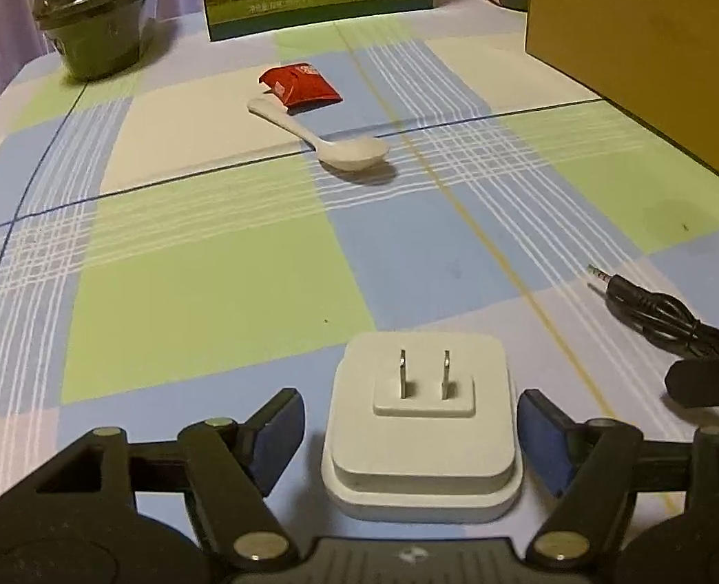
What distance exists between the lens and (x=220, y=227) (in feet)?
0.91

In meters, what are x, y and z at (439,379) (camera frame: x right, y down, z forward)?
(0.024, 0.026, 0.152)

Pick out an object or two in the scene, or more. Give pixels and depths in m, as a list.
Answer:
- tabletop (202, 305): 0.237 m
- white spoon (353, 153): 0.305 m
- white charger (423, 436): 0.142 m
- red packet (300, 88): 0.370 m

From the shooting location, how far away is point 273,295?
0.782 feet

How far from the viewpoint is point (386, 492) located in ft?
0.46

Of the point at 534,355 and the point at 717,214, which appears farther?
the point at 717,214

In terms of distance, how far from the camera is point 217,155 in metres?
0.34

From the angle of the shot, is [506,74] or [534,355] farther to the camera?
[506,74]

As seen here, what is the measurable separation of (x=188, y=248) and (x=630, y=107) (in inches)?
13.29

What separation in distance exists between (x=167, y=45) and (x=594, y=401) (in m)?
0.58

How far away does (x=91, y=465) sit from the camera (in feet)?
0.28

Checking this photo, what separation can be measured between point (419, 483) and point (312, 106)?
12.43 inches

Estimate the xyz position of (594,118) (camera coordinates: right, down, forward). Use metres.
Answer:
(0.177, -0.133, 0.348)

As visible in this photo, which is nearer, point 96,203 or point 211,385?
point 211,385

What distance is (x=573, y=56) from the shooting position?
1.263 feet

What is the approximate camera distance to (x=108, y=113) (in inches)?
16.12

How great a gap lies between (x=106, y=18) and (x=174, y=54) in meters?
0.10

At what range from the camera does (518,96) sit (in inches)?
14.81
